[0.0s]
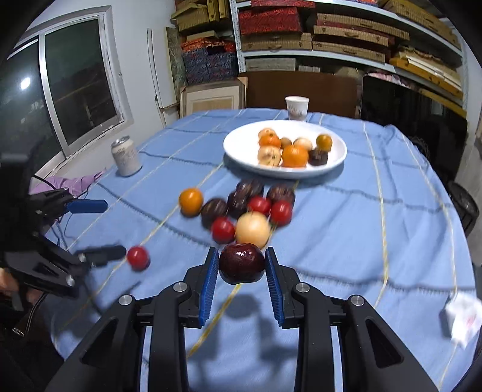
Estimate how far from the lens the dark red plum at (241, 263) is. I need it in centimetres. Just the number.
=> 11.3
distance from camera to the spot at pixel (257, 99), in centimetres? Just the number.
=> 124.7
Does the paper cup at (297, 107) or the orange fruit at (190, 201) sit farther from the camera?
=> paper cup
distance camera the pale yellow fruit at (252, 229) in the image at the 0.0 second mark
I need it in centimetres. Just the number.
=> 20.3
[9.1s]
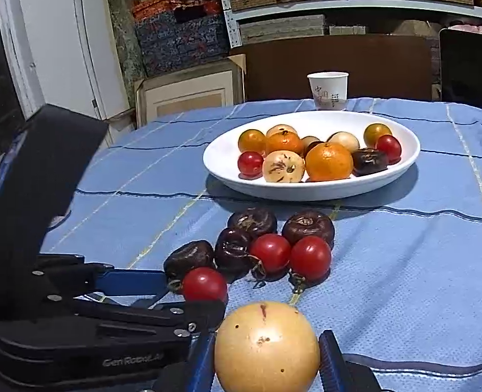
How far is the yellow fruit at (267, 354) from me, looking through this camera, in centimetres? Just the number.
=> 9.4
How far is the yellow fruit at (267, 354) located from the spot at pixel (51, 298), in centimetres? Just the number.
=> 8.7
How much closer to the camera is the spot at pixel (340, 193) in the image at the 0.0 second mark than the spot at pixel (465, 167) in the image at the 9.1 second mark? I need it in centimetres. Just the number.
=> 5.0
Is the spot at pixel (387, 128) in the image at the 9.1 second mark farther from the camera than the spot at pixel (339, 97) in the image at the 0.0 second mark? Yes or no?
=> no
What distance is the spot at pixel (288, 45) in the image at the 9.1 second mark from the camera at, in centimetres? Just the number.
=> 129.8
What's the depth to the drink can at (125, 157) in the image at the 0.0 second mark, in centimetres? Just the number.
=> 36.3
